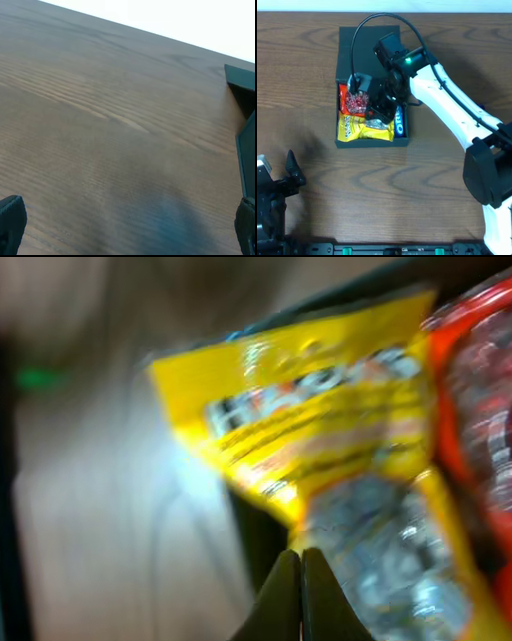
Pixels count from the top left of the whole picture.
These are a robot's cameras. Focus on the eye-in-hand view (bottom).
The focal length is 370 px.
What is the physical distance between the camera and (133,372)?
0.279m

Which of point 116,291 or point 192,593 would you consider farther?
point 116,291

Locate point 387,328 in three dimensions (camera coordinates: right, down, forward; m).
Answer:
(0.052, -0.048, 0.139)

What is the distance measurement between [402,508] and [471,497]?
29 mm

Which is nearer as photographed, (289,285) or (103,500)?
(289,285)

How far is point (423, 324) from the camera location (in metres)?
0.146

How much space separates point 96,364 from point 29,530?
0.153 metres

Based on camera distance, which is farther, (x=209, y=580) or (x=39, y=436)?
(x=39, y=436)

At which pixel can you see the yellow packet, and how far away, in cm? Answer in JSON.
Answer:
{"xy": [321, 411], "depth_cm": 14.3}

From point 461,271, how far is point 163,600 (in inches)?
10.28

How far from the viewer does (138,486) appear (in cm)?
27.6

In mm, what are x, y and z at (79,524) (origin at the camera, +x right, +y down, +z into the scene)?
(-136, 59, 302)

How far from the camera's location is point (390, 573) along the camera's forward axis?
0.132 meters

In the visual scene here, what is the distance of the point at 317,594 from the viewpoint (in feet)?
0.220

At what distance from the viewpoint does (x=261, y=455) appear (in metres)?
0.147

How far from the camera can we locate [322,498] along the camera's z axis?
14.2cm

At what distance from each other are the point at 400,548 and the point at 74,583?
268mm

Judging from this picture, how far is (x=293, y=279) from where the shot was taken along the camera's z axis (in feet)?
0.727
